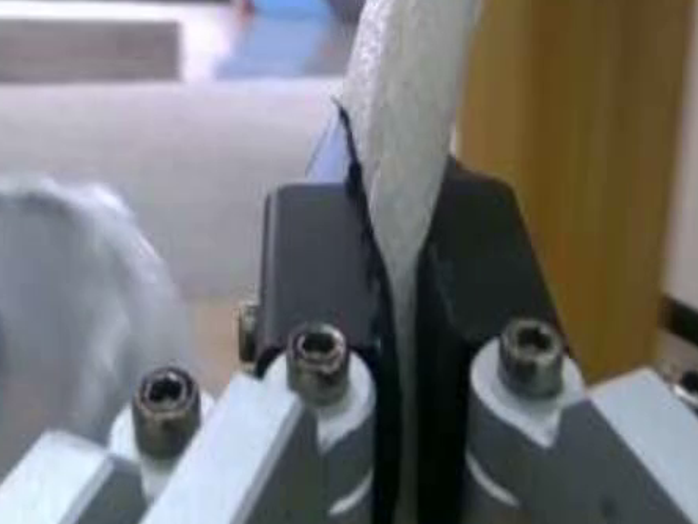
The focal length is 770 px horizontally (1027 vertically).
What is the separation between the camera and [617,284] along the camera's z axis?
3.619 feet

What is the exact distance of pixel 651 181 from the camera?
3.573ft

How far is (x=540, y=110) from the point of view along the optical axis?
3.087 ft

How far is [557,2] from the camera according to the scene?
2.986 ft

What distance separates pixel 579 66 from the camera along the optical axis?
95.7 centimetres

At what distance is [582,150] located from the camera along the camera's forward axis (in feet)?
3.270

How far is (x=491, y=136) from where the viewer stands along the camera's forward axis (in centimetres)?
90.9
